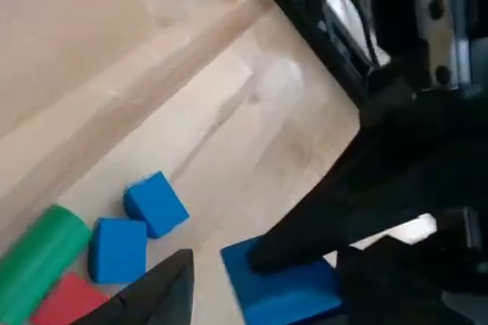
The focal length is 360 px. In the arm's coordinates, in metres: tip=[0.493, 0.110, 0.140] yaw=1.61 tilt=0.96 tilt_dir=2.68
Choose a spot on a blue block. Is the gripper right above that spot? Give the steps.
Blue block: at (282, 296)
Where the gripper would land: (263, 260)
Error right in the picture ≈ 0.006 m
Error up in the picture ≈ -0.011 m
Picture right, in the arm's axes = (cos(yaw), sin(yaw)) = (cos(1.61), sin(1.61)) = (-0.039, 0.999)
Picture up, in the arm's axes = (-sin(yaw), cos(yaw)) = (-0.999, -0.039)
Move = error right × picture right + error up × picture up = 0.006 × (-0.039, 0.999) + (-0.011) × (-0.999, -0.039) = (0.011, 0.006) m
Target = tip + move = (0.493, 0.110) + (0.011, 0.006) = (0.504, 0.116) m
Distance to move = √(0.011² + 0.006²) = 0.013 m
Lined up (within 0.02 m)? 0.013 < 0.02, so yes
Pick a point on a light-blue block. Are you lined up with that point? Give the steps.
Light-blue block: at (118, 244)
Where the gripper would land: (263, 260)
Error right in the picture ≈ -0.010 m
Error up in the picture ≈ 0.035 m
Picture right, in the arm's axes = (cos(yaw), sin(yaw)) = (cos(1.61), sin(1.61)) = (-0.039, 0.999)
Picture up, in the arm's axes = (-sin(yaw), cos(yaw)) = (-0.999, -0.039)
Move = error right × picture right + error up × picture up = -0.010 × (-0.039, 0.999) + 0.035 × (-0.999, -0.039) = (-0.035, -0.011) m
Target = tip + move = (0.493, 0.110) + (-0.035, -0.011) = (0.458, 0.099) m
Distance to move = √((-0.035)² + (-0.011)²) = 0.037 m
Lined up (within 0.02 m)? 0.037 ≥ 0.02, so no
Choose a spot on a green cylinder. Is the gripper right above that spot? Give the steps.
Green cylinder: at (15, 284)
Where the gripper would land: (263, 260)
Error right in the picture ≈ -0.057 m
Error up in the picture ≈ 0.004 m
Picture right, in the arm's axes = (cos(yaw), sin(yaw)) = (cos(1.61), sin(1.61)) = (-0.039, 0.999)
Picture up, in the arm's axes = (-sin(yaw), cos(yaw)) = (-0.999, -0.039)
Move = error right × picture right + error up × picture up = -0.057 × (-0.039, 0.999) + 0.004 × (-0.999, -0.039) = (-0.002, -0.057) m
Target = tip + move = (0.493, 0.110) + (-0.002, -0.057) = (0.491, 0.053) m
Distance to move = √((-0.002)² + (-0.057)²) = 0.057 m
Lined up (within 0.02 m)? 0.057 ≥ 0.02, so no
